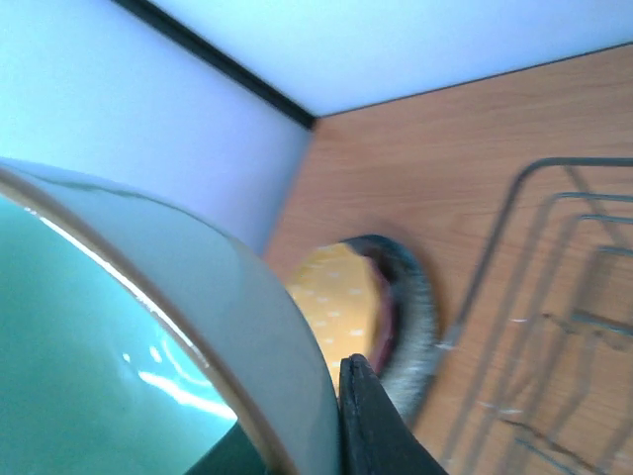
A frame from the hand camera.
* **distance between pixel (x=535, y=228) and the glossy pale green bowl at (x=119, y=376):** 37.3 cm.
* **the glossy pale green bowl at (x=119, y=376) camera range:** 12.0 cm.
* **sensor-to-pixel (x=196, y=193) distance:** 77.1 cm.
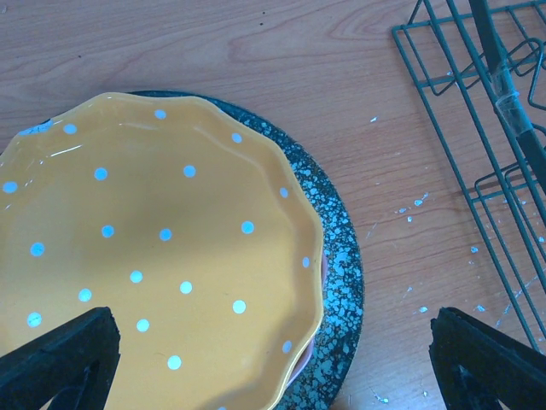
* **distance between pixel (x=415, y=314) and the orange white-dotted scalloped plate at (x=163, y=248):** 19.5 cm.
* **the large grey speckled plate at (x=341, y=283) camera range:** 23.9 cm.
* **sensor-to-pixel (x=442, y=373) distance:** 8.8 cm.
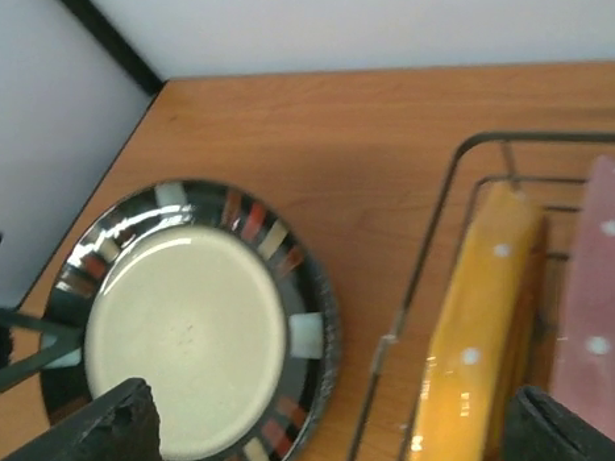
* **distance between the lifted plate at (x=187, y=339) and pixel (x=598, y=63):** 43.6 cm.
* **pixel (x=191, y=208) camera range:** 38.6 cm.
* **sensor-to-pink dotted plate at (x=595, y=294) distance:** 18.4 cm.
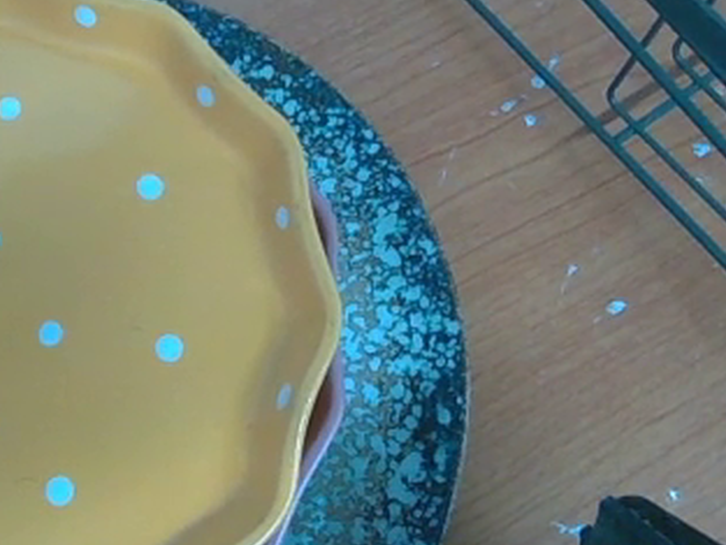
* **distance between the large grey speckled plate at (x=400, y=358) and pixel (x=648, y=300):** 8.9 cm.
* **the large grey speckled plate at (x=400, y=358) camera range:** 28.7 cm.
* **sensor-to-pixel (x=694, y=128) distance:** 33.8 cm.
